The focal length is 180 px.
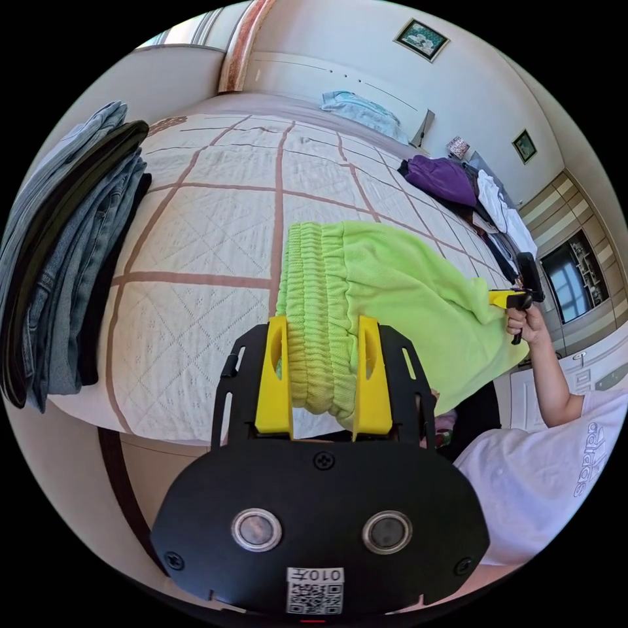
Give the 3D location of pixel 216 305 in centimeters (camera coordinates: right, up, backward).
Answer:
(-10.3, 1.6, -17.2)

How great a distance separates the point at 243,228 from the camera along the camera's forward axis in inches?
8.53

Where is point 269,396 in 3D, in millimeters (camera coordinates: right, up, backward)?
(-20, -32, -73)

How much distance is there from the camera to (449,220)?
52.2 cm

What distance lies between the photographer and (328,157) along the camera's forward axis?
0.382 meters

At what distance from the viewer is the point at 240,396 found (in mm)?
71

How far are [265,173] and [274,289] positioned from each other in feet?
0.898

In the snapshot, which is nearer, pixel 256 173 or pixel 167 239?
pixel 167 239

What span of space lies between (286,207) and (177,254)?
0.178 meters

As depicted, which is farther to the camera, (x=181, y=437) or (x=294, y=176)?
(x=294, y=176)

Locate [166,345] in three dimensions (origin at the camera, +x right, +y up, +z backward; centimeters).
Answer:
(-14.8, -2.4, -14.5)

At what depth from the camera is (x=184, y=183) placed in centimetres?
21.8

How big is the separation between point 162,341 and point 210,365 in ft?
0.186

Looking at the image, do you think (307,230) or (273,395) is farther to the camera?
(307,230)

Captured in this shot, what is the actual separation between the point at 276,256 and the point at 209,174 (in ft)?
0.819

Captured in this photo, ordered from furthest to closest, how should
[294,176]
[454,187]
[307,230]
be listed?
[454,187]
[294,176]
[307,230]

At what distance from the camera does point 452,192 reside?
0.517m

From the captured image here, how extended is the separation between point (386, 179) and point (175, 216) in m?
0.573

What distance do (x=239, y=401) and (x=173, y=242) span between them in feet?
0.742

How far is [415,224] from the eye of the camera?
1.256 feet

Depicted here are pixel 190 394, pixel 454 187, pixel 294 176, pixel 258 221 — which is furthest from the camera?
pixel 454 187

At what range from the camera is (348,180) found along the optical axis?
0.362m

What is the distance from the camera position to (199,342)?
15.8cm
